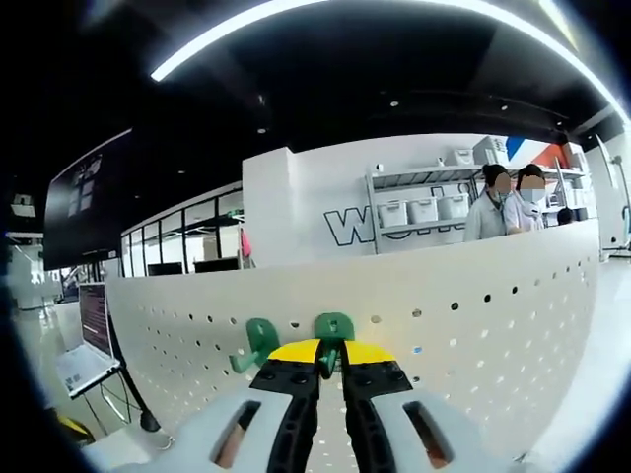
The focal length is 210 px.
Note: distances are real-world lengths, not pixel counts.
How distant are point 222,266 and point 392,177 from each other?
105.90 inches

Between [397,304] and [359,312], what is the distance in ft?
0.077

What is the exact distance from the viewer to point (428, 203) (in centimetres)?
189.3

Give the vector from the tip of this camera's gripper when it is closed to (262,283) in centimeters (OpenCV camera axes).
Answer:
(-5.4, -2.9, 0.3)

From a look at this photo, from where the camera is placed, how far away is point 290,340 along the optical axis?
0.417ft

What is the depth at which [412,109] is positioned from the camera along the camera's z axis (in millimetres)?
2083

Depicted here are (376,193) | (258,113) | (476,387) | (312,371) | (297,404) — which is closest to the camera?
(297,404)

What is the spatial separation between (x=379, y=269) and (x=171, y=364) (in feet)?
0.810

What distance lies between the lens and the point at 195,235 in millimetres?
3701

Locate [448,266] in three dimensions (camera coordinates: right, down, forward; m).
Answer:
(0.072, 0.014, 0.109)

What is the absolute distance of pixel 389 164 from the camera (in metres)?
2.508

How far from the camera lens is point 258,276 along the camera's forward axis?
0.430ft

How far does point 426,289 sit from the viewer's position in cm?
11.1

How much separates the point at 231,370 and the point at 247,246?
257.0 centimetres

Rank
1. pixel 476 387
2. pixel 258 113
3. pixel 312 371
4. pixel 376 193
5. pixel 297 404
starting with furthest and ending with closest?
pixel 376 193 → pixel 258 113 → pixel 476 387 → pixel 312 371 → pixel 297 404

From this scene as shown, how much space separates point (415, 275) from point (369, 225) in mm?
2506

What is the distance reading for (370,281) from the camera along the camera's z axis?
0.118m

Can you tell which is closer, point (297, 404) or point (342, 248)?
point (297, 404)

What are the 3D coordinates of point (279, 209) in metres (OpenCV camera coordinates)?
(-0.603, -0.417, 2.570)

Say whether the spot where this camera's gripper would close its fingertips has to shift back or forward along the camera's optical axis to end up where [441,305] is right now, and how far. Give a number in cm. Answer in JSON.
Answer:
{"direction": "back", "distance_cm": 1.8}

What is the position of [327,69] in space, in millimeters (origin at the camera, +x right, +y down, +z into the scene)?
(4, -1716, 1545)

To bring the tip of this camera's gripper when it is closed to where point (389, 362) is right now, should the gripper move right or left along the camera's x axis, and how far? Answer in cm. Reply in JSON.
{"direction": "right", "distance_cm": 1.7}

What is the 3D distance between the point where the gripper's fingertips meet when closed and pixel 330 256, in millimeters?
2531

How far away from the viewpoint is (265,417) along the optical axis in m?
0.043

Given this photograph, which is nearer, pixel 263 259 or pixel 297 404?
pixel 297 404

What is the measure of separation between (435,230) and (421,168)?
0.784m

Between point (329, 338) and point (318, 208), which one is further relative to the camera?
point (318, 208)
